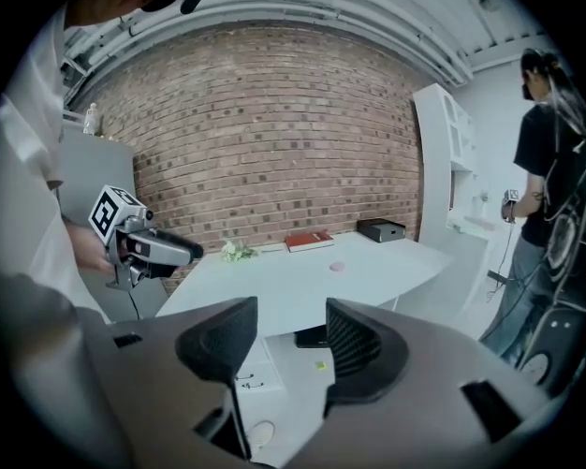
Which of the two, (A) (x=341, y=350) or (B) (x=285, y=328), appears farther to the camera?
(B) (x=285, y=328)

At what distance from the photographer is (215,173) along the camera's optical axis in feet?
2.33

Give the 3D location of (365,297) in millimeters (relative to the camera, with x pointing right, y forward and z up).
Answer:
(214, 373, -187)

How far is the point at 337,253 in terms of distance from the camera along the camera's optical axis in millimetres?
673

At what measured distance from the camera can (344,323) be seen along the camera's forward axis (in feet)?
0.28

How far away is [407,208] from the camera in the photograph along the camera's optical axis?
101.8cm

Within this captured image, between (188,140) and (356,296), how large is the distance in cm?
110.5

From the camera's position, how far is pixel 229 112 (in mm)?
620

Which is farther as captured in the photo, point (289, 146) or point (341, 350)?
point (289, 146)

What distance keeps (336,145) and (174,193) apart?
3.416 ft

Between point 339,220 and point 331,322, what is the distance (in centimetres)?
88.9

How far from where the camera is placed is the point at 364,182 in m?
0.88

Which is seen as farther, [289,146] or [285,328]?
[289,146]

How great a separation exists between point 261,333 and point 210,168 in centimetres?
83.1

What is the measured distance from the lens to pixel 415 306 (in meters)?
0.60

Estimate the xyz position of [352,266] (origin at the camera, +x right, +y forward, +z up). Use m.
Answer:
(0.242, 0.544, -0.131)

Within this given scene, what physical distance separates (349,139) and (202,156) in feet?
3.00

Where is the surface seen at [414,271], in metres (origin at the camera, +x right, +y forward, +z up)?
(0.459, 0.430, -0.145)

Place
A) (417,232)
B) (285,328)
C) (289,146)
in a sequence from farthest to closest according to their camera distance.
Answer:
(417,232) > (289,146) > (285,328)

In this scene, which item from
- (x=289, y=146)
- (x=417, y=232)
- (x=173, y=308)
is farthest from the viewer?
(x=417, y=232)

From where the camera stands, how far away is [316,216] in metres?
0.89

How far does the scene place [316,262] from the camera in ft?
2.01

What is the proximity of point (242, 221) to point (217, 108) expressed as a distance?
0.71 meters
